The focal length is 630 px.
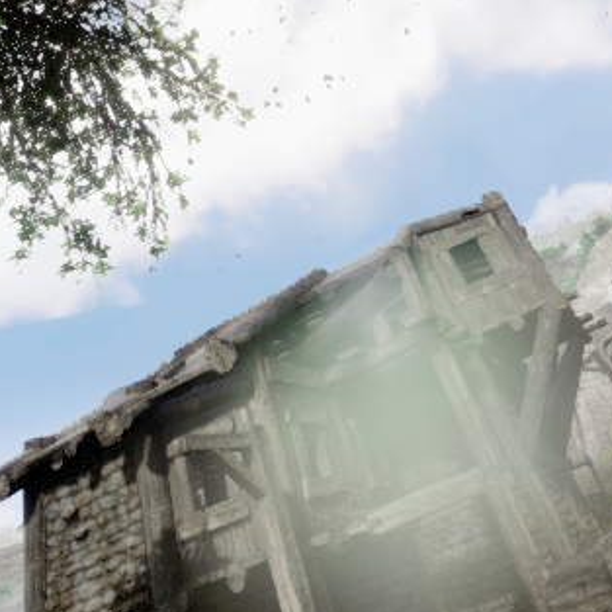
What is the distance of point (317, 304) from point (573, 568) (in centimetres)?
932

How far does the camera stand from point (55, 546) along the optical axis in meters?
11.5

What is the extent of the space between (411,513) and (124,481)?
491cm

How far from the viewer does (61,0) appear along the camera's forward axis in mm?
2974

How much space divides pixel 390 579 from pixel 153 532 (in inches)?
215

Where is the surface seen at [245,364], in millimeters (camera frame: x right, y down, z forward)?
(-942, 919, 10552)

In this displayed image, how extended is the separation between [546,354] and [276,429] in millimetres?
6083

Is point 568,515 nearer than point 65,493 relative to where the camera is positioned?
No

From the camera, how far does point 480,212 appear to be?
553 inches

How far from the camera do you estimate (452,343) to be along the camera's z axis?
1247 cm

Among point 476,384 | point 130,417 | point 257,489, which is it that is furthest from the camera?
point 476,384

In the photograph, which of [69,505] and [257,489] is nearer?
[257,489]

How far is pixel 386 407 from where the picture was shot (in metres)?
14.2

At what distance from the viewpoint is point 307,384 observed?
11.8 meters

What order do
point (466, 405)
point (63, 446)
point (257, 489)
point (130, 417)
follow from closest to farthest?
1. point (257, 489)
2. point (130, 417)
3. point (466, 405)
4. point (63, 446)

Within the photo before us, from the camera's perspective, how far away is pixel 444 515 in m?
13.0

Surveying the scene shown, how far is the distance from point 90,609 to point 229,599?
2.18 m

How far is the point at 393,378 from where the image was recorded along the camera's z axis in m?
13.8

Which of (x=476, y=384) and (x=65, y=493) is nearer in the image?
(x=65, y=493)

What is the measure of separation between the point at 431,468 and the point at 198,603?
5513 millimetres

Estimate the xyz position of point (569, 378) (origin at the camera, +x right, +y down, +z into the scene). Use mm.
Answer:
(7203, 1919, 16645)

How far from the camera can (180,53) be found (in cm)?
326

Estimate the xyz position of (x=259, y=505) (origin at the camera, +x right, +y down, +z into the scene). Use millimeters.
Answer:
(-555, 2526, 8431)
